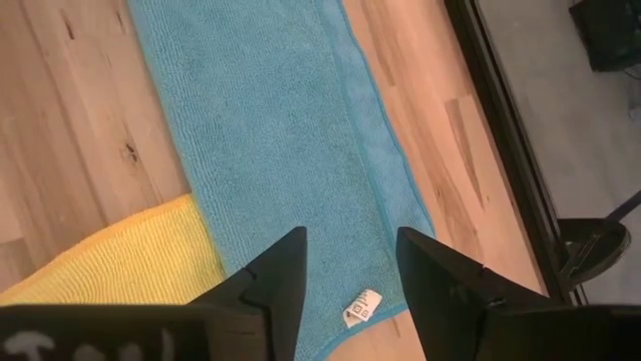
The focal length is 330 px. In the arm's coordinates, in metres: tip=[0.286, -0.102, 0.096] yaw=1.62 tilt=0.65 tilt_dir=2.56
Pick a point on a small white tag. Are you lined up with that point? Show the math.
Small white tag: at (363, 305)
Going straight down, the gripper lands at: (268, 233)
Gap right in the picture: about 0.067 m
Gap up in the picture: about -0.049 m
Picture right, in the arm's axes = (cos(yaw), sin(yaw)) = (cos(1.62), sin(1.62)) = (-0.049, 0.999)
Picture up, in the arm's axes = (-sin(yaw), cos(yaw)) = (-0.999, -0.049)
Move = gap right * picture right + gap up * picture up = 0.067 * (-0.049, 0.999) + (-0.049) * (-0.999, -0.049) = (0.046, 0.069) m
Target = tip + move = (0.286, -0.102) + (0.046, 0.069) = (0.332, -0.033) m
Distance to move = sqrt(0.046^2 + 0.069^2) = 0.083 m
Lined up (within 0.02 m)? 0.083 >= 0.02, so no
